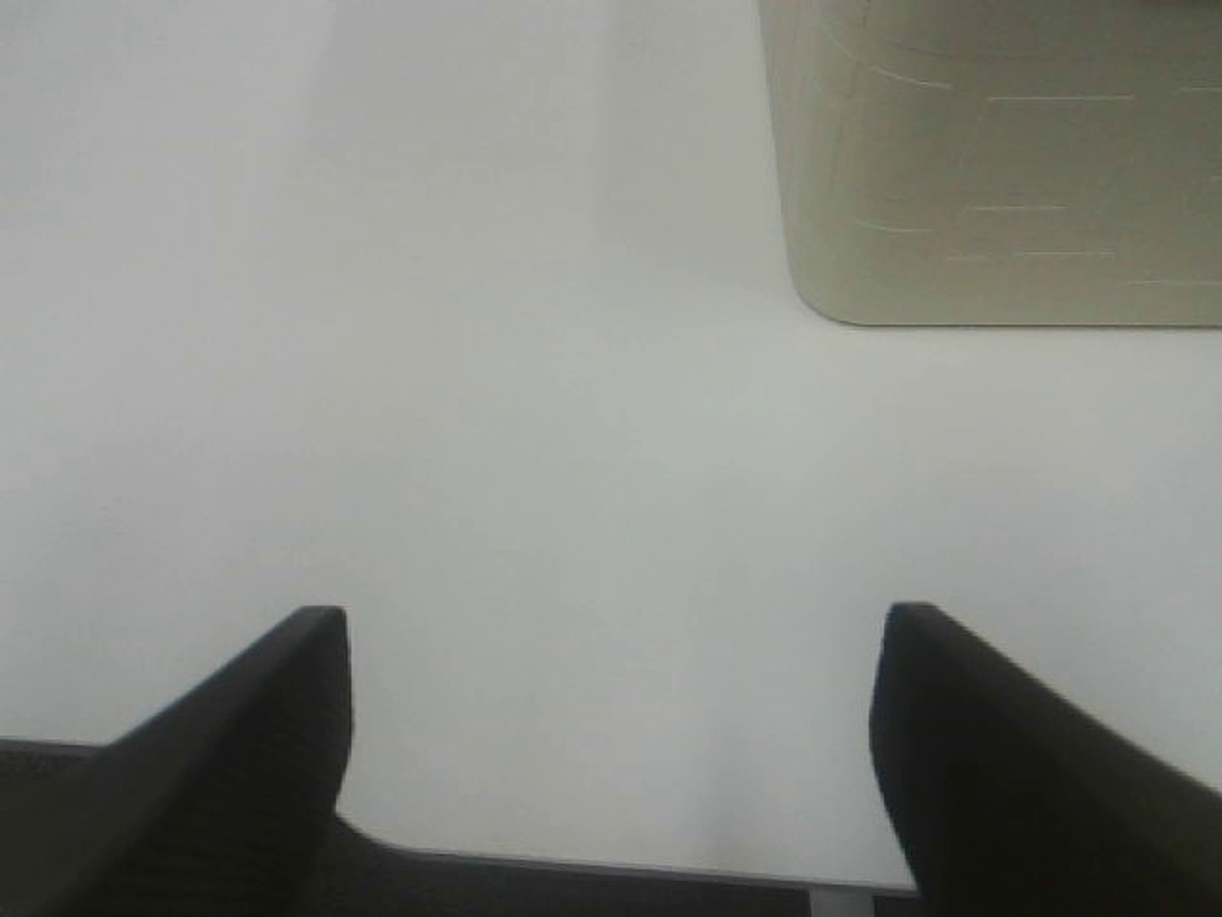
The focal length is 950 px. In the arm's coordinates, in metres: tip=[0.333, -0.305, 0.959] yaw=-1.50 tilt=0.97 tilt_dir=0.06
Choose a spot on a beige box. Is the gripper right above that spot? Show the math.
Beige box: pixel (993, 172)
Spot straight below the gripper: below the image
Error right in the image ≈ 0.135 m
Error up in the image ≈ 0.213 m
Image right, in the arm's axes = (cos(yaw), sin(yaw)) = (cos(-1.50), sin(-1.50)) = (0.071, -0.997)
Image up, in the arm's axes = (-sin(yaw), cos(yaw)) = (0.997, 0.071)
Move = error right · image right + error up · image up = 0.135 · (0.071, -0.997) + 0.213 · (0.997, 0.071) = (0.222, -0.119) m
Goal = tip + move = (0.333, -0.305) + (0.222, -0.119) = (0.555, -0.424) m
Distance to move = √(0.222² + (-0.119)²) = 0.252 m
Lined up (within 0.02 m)? 0.252 ≥ 0.02, so no
